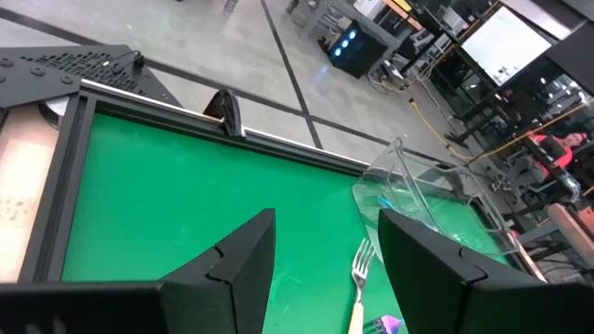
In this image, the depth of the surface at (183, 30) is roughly 198 cm.
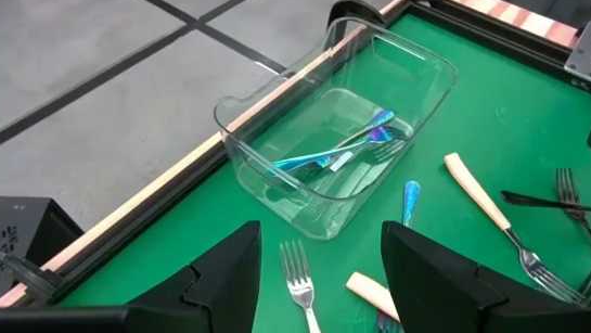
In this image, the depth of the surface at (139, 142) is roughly 153 cm.
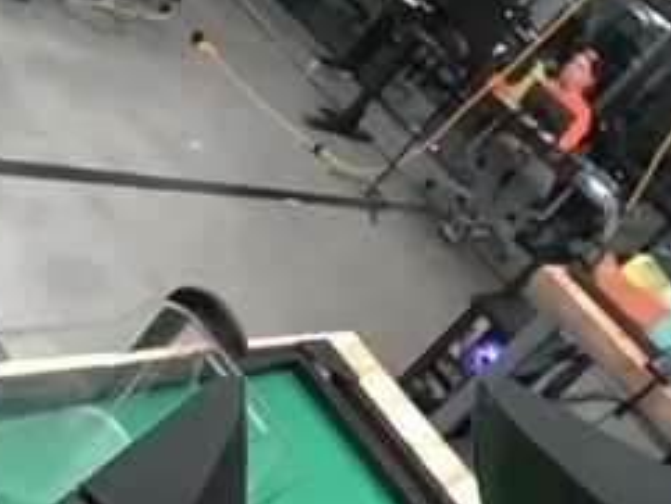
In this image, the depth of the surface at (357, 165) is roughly 494 cm.
